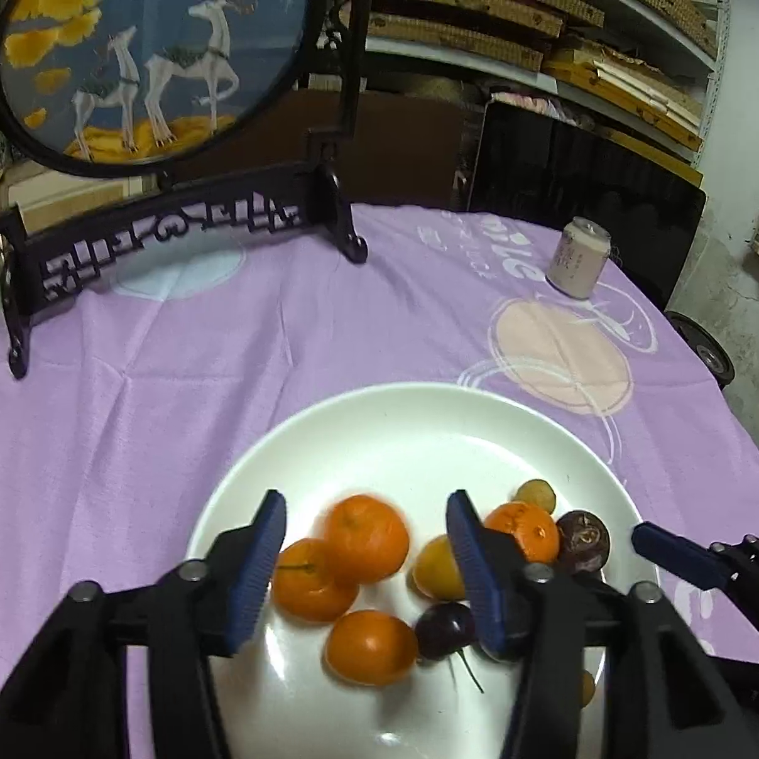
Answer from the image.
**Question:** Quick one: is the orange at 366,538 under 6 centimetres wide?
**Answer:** Yes.

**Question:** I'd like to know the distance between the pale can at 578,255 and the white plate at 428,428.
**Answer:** Around 316 millimetres.

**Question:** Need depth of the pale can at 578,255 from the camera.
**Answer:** Around 380 millimetres.

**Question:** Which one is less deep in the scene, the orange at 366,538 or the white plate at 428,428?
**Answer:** The orange.

